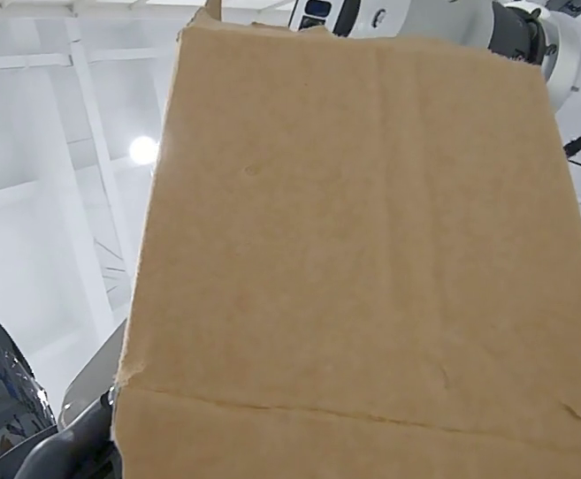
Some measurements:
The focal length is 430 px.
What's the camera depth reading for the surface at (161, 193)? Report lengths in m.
About 0.07 m from the camera.

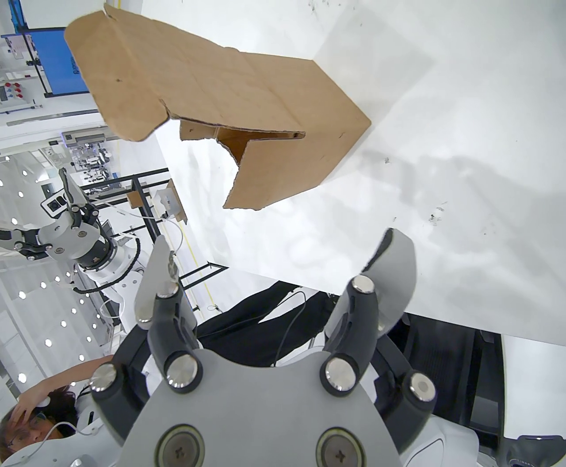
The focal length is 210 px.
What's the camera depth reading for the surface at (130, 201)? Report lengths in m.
About 1.32 m from the camera.

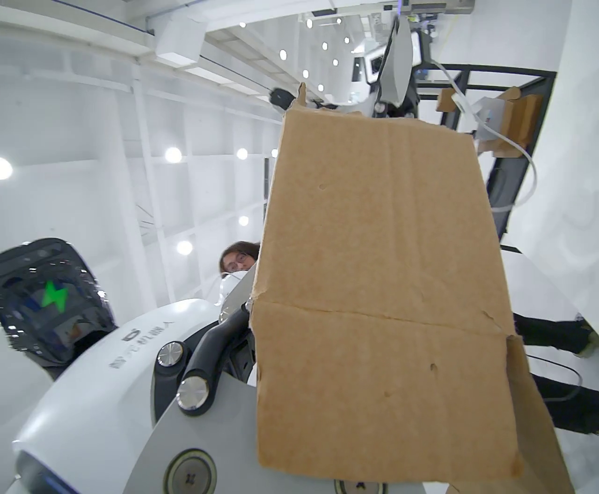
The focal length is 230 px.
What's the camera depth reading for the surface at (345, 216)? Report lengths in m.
About 0.07 m from the camera.

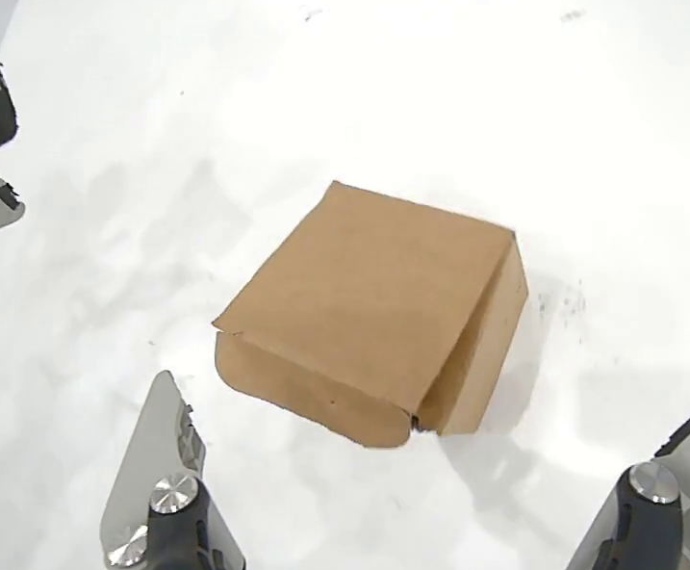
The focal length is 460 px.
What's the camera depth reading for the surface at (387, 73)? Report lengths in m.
About 0.31 m from the camera.

